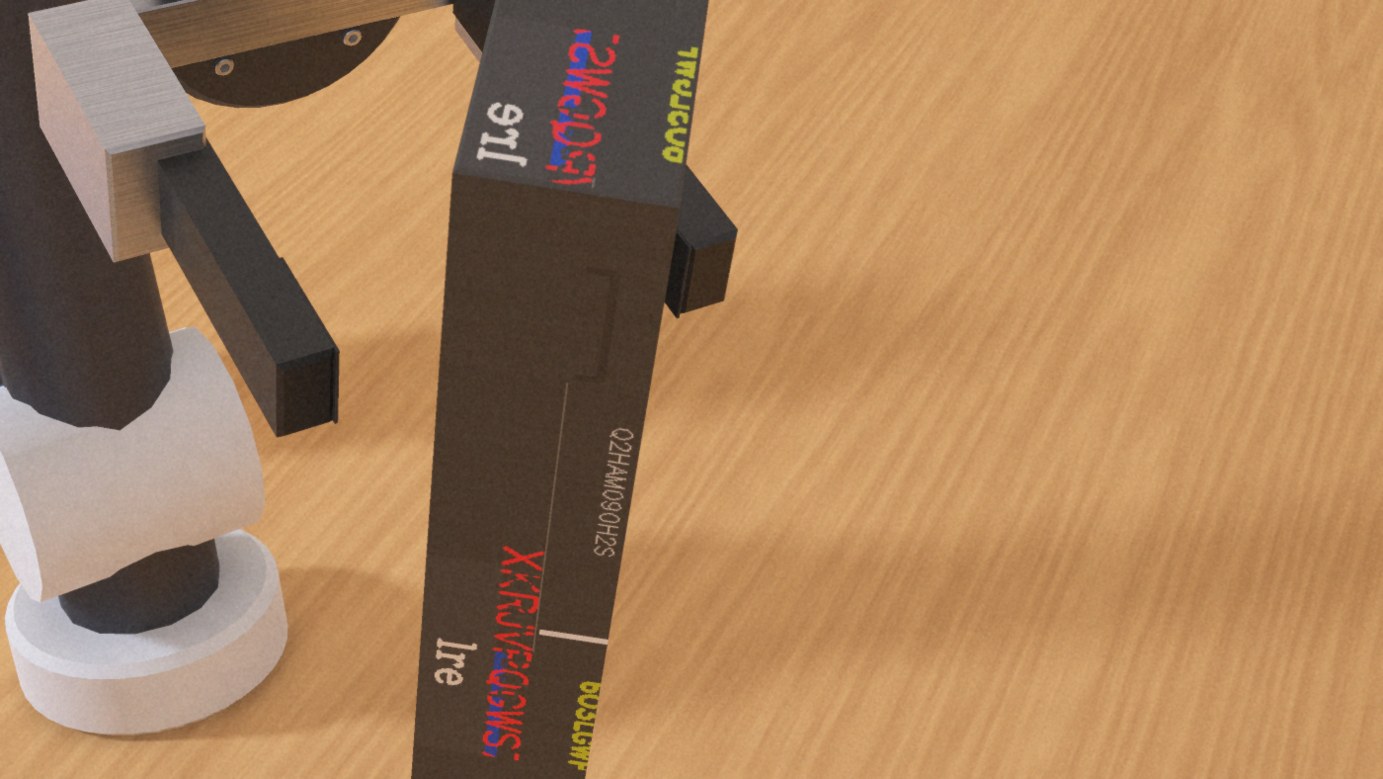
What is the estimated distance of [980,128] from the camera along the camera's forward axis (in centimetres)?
130.7

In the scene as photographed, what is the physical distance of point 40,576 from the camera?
829mm

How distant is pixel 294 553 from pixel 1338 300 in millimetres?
525

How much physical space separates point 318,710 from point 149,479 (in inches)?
4.62

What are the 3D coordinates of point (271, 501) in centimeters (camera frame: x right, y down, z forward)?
(-18.9, 5.0, 101.0)

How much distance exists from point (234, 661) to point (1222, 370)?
0.48 meters

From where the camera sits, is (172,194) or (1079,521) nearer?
(172,194)

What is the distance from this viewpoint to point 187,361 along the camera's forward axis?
85.4 centimetres

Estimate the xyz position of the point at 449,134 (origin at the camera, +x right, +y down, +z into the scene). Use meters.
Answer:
(-0.144, -0.151, 1.337)

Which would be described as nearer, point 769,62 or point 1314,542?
point 1314,542

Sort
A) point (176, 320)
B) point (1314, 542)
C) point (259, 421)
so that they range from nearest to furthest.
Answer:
point (1314, 542), point (259, 421), point (176, 320)

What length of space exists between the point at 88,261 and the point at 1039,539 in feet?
1.34

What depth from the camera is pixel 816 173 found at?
1.27 meters

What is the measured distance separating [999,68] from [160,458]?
2.306ft

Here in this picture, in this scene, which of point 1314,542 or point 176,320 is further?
point 176,320

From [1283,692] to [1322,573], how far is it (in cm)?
8.1

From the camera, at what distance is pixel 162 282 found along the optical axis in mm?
1196

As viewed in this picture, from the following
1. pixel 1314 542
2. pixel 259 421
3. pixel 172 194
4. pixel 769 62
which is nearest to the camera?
pixel 172 194

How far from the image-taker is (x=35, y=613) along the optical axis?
88.7cm

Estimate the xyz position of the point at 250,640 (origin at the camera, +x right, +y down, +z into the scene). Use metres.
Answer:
(-0.173, 0.098, 0.880)

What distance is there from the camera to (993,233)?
1194 millimetres

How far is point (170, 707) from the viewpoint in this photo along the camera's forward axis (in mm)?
866

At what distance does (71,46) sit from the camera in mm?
499
